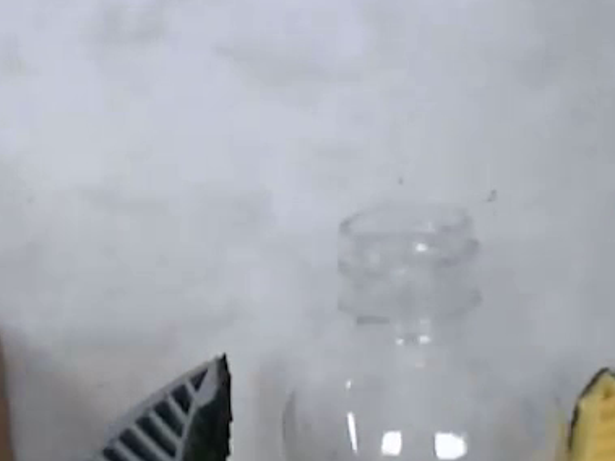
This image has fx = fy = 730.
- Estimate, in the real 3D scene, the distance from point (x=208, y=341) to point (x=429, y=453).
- around 5.1 centimetres
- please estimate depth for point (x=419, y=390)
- around 15.0 centimetres
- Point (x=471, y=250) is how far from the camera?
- around 14.3 centimetres
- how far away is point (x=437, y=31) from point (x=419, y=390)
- around 7.0 centimetres
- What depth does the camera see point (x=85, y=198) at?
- around 14.5 centimetres
